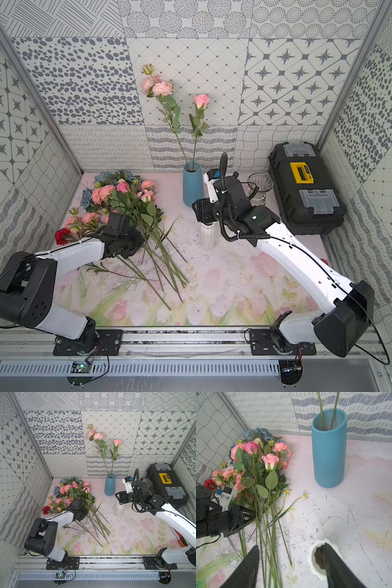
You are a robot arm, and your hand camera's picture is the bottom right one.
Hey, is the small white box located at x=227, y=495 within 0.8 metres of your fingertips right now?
Yep
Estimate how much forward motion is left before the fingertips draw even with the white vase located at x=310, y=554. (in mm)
About 48 millimetres
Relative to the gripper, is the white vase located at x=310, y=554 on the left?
Nope
